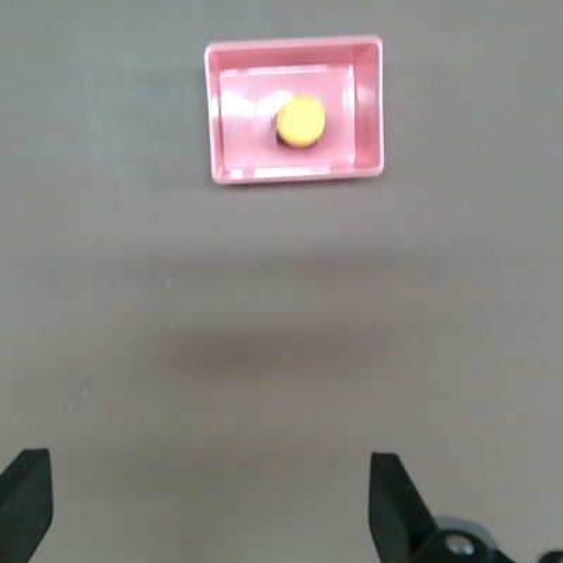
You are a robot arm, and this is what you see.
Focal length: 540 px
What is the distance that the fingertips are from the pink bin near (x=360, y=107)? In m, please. About 0.406 m
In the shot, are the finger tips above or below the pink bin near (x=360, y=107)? Below
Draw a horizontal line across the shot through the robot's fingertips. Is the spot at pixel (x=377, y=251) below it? No
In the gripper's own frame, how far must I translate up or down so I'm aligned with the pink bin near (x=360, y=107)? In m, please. Up 0.169 m
